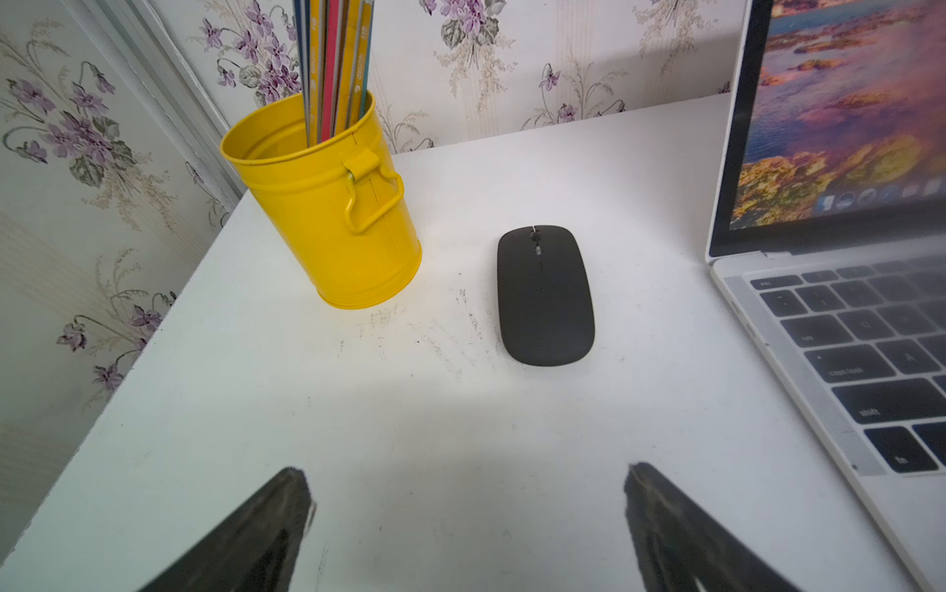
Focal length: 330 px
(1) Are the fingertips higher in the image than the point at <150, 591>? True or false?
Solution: True.
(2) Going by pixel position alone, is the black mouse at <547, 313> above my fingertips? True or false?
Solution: True.
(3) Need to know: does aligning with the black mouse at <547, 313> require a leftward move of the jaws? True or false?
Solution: False.
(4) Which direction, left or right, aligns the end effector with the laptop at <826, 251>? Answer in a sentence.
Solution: To reach the laptop at <826, 251>, the hand has to go right.
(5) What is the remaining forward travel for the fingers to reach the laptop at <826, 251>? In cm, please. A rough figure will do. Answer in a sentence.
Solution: In the pointing direction, the distance still to close between the jaws and the laptop at <826, 251> is 13 cm.
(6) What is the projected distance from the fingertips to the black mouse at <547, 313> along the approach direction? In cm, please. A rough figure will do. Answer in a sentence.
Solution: Along where the gripper points, the separation between its tips and the black mouse at <547, 313> is 11 cm.
